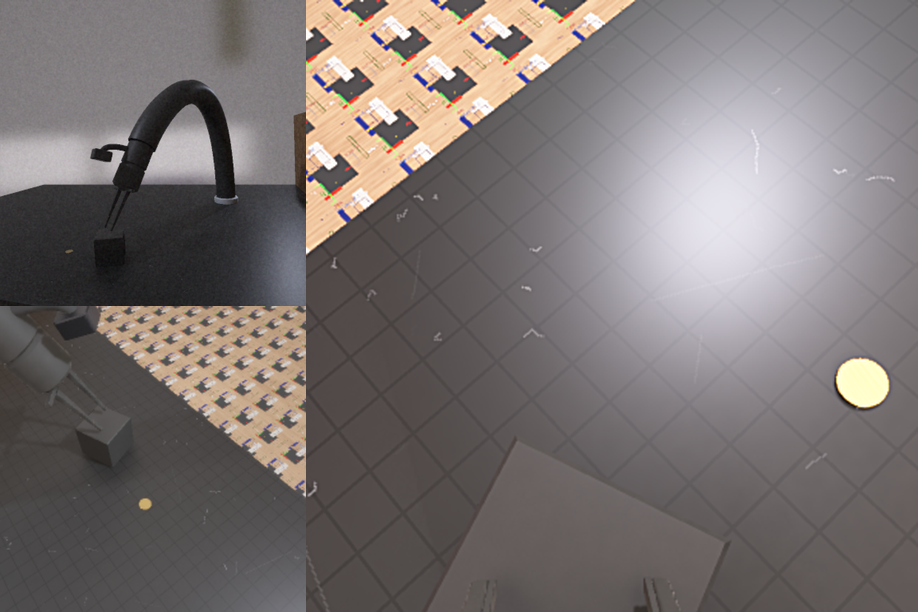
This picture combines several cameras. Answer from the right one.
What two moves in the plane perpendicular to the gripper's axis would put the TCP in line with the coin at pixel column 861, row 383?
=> right 10.6 cm, up 2.7 cm
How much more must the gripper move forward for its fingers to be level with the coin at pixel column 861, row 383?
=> 8.7 cm
